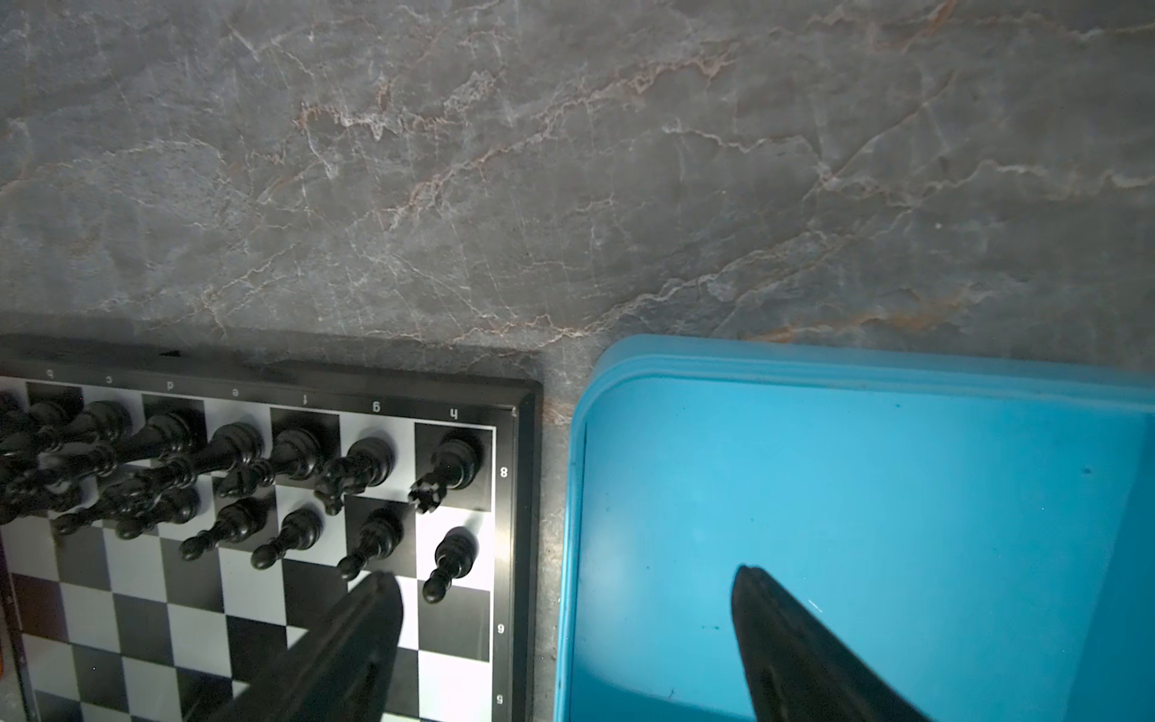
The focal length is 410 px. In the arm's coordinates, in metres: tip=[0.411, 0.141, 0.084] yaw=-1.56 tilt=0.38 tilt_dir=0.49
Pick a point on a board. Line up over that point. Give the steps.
Board: at (146, 635)
Where the gripper would land: (569, 550)
Gap right in the picture ≈ -0.212 m
Gap up in the picture ≈ -0.086 m
Picture right, in the arm's axes = (cos(yaw), sin(yaw)) = (cos(-1.56), sin(-1.56)) = (0.011, -1.000)
Picture up, in the arm's axes = (-sin(yaw), cos(yaw)) = (1.000, 0.011)
Move = gap right × picture right + gap up × picture up = -0.212 × (0.011, -1.000) + (-0.086) × (1.000, 0.011) = (-0.088, 0.211) m
New position = tip + move = (0.411, 0.141) + (-0.088, 0.211) = (0.323, 0.352) m
Distance to move = √((-0.088)² + 0.211²) = 0.229 m
Lined up before moving (within 0.02 m)? 0.229 ≥ 0.02, so no
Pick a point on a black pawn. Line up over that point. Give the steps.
Black pawn: at (455, 555)
Where the gripper would land: (569, 550)
Gap right in the picture ≈ -0.049 m
Gap up in the picture ≈ -0.027 m
Picture right, in the arm's axes = (cos(yaw), sin(yaw)) = (cos(-1.56), sin(-1.56)) = (0.011, -1.000)
Picture up, in the arm's axes = (-sin(yaw), cos(yaw)) = (1.000, 0.011)
Move = gap right × picture right + gap up × picture up = -0.049 × (0.011, -1.000) + (-0.027) × (1.000, 0.011) = (-0.028, 0.049) m
New position = tip + move = (0.411, 0.141) + (-0.028, 0.049) = (0.383, 0.190) m
Distance to move = √((-0.028)² + 0.049²) = 0.056 m
Lined up before moving (within 0.02 m)? 0.056 ≥ 0.02, so no
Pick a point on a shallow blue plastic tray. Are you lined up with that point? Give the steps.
Shallow blue plastic tray: at (936, 492)
Where the gripper would land: (569, 550)
Gap right in the picture ≈ 0.123 m
Gap up in the picture ≈ -0.001 m
Picture right, in the arm's axes = (cos(yaw), sin(yaw)) = (cos(-1.56), sin(-1.56)) = (0.011, -1.000)
Picture up, in the arm's axes = (-sin(yaw), cos(yaw)) = (1.000, 0.011)
Move = gap right × picture right + gap up × picture up = 0.123 × (0.011, -1.000) + (-0.001) × (1.000, 0.011) = (0.000, -0.123) m
New position = tip + move = (0.411, 0.141) + (0.000, -0.123) = (0.411, 0.018) m
Distance to move = √(0.000² + (-0.123)²) = 0.123 m
Lined up (within 0.02 m)? 0.123 ≥ 0.02, so no
